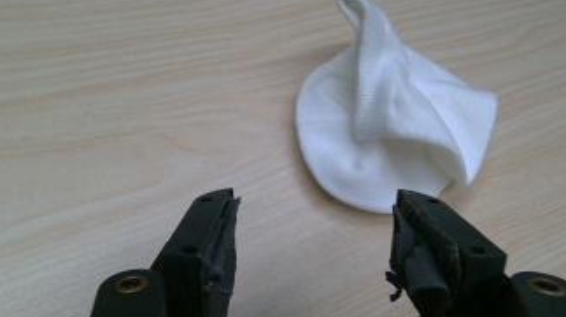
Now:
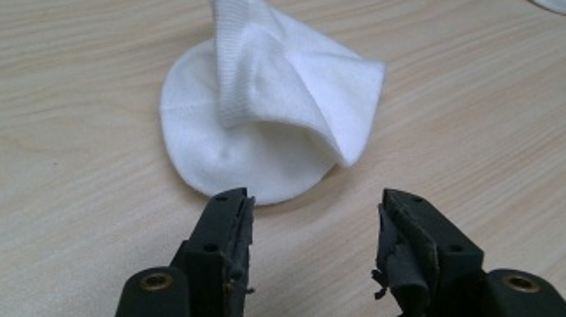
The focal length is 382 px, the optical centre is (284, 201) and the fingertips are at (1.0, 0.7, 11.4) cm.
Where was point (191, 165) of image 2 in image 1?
[328, 172]
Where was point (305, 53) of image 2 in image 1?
[425, 80]
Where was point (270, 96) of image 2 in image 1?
[410, 116]
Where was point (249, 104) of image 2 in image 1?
[389, 122]
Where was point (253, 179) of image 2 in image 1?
[381, 189]
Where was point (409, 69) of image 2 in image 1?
[506, 99]
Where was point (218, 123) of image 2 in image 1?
[350, 137]
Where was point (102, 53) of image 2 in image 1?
[236, 67]
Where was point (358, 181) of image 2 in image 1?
[467, 199]
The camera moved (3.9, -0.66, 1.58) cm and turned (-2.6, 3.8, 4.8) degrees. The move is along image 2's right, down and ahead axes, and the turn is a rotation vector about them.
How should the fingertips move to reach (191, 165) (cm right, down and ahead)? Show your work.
Same point in image 1: (328, 172)
Lens distortion: small
Without the rotation = (328, 172) rotated by (2.6, -3.8, -4.8) degrees = (299, 152)
Disparity in x = 299 − 191 = 108 px
Pixels from centre = 299 − 284 = 15 px
Depth = (focal length × move right − pixels from centre × move ahead) / disparity = (382 × 3.9 − 15 × 1.58) / 108 = (1489.8 − 23.7) / 108 = 1466.1 / 108 = 13.6 cm
Right of the camera = (x − centre x) × depth / focal length = (191 − 284) × 13.6 / 382 = -3.3 cm
Down from the camera = (y − centre y) × depth / focal length = (165 − 201) × 13.6 / 382 = -1.3 cm
Offset = (right, down, depth) − fingertips = (-3.3, -1.3, 13.6) − (1.0, 0.7, 11.4) = (-4.3, -2.0, 2.2) cm
Between the fingers? no
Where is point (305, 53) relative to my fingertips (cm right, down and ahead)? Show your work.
Same point in image 1: (425, 80)
Lens distortion: small
Without the rotation = (425, 80) rotated by (2.6, -3.8, -4.8) degrees = (388, 53)
Disparity in x = 388 − 305 = 83 px
Pixels from centre = 388 − 284 = 104 px
Depth = (focal length × move right − pixels from centre × move ahead) / disparity = (382 × 3.9 − 104 × 1.58) / 83 = (1489.8 − 164.32) / 83 = 1325.48 / 83 = 16.0 cm
Right of the camera = (x − centre x) × depth / focal length = (305 − 284) × 16.0 / 382 = 0.9 cm
Down from the camera = (y − centre y) × depth / focal length = (53 − 201) × 16.0 / 382 = -6.2 cm
Offset = (right, down, depth) − fingertips = (0.9, -6.2, 16.0) − (1.0, 0.7, 11.4) = (-0.1, -6.9, 4.6) cm
Between the fingers? no
